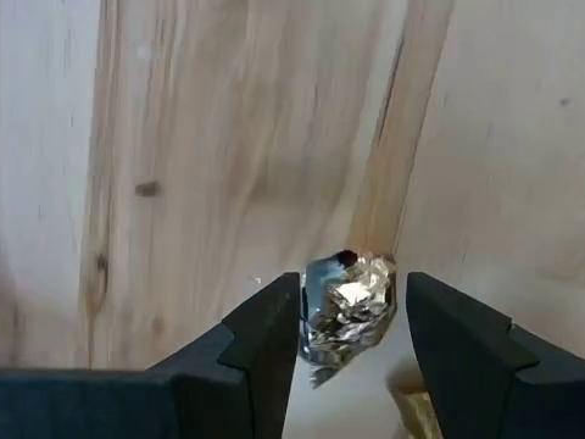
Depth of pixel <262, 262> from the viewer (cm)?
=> about 13.2 cm
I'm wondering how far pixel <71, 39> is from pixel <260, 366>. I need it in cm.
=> about 11.3 cm
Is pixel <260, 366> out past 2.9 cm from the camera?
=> yes
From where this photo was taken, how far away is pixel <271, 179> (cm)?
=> about 12.4 cm
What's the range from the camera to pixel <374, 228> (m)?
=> about 0.124 m
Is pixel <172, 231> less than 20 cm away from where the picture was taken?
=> yes
